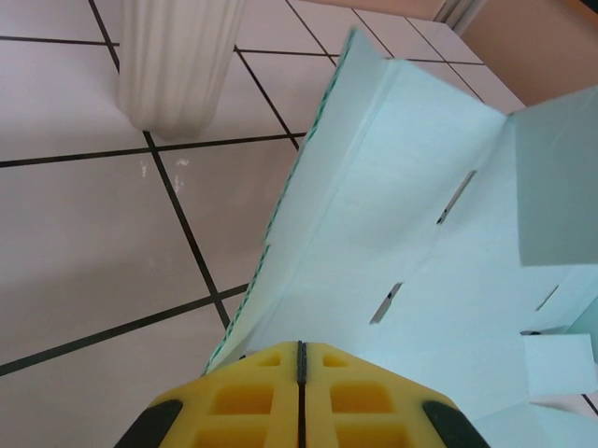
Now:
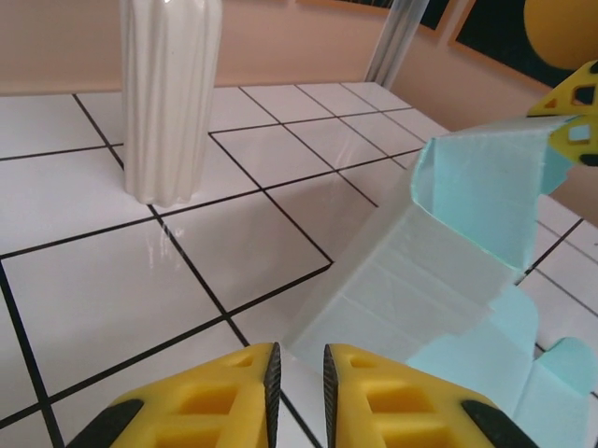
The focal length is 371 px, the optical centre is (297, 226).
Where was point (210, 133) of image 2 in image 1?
[239, 51]
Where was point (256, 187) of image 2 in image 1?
[283, 131]
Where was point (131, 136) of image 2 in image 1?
[128, 36]
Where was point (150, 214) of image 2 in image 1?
[145, 144]
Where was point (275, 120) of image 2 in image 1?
[321, 49]
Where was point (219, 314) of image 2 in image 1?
[207, 293]
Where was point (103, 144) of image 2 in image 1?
[102, 40]
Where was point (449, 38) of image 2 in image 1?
out of view
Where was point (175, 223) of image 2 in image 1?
[173, 163]
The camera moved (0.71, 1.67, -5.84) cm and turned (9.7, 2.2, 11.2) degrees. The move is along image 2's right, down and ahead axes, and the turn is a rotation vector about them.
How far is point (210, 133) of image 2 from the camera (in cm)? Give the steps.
Match in image 1: (239, 51)
Lens distortion: small
Corrected for the turn = (239, 51) rotated by (-9.7, -2.2, -11.2) degrees = (203, 136)
Parallax in x = 203 − 210 = -7 px, too small to triangulate
Depth ≈ 38.9 cm
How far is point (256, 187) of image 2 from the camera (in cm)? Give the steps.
Match in image 1: (283, 131)
Lens distortion: small
Corrected for the turn = (283, 131) rotated by (-9.7, -2.2, -11.2) degrees = (258, 201)
Parallax in y = 201 − 187 = 14 px
Pixels from centre = 201 − 226 = -25 px
Depth = (focal length × move down − pixels from centre × move ahead) ÷ parallax = (371 × 1.67 − (-25) × (-5.84)) ÷ 14 = (619.57 − 146) ÷ 14 = 473.57 ÷ 14 = 33.8 cm
